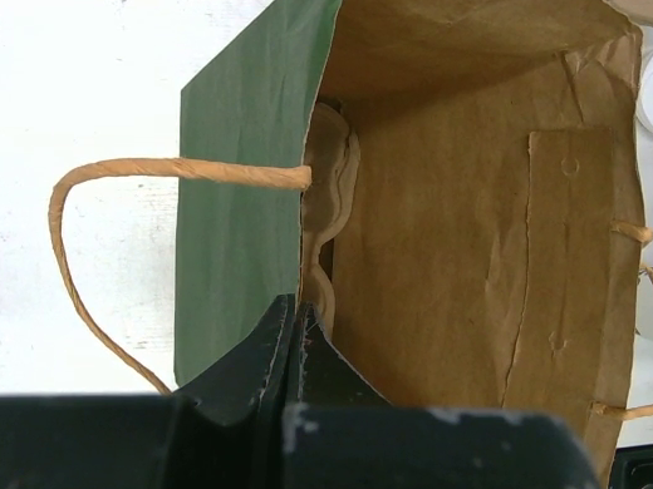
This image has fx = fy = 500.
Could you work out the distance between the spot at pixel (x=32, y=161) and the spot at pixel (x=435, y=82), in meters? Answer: 0.312
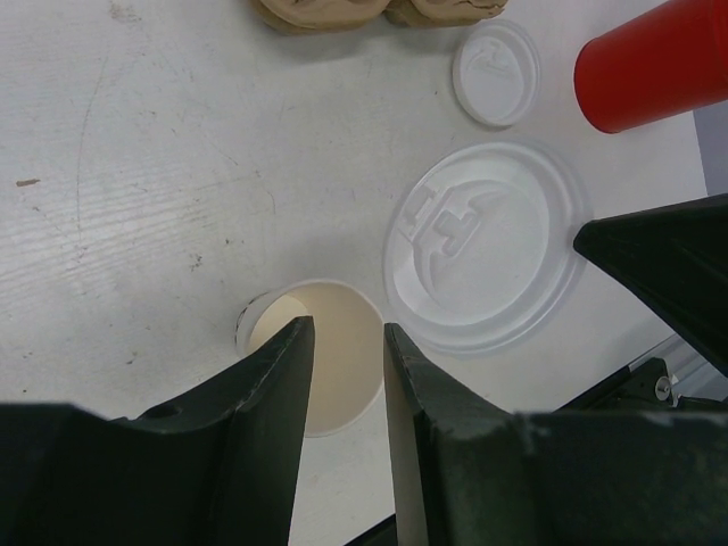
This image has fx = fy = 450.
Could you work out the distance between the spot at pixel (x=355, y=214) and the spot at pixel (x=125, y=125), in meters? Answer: 0.179
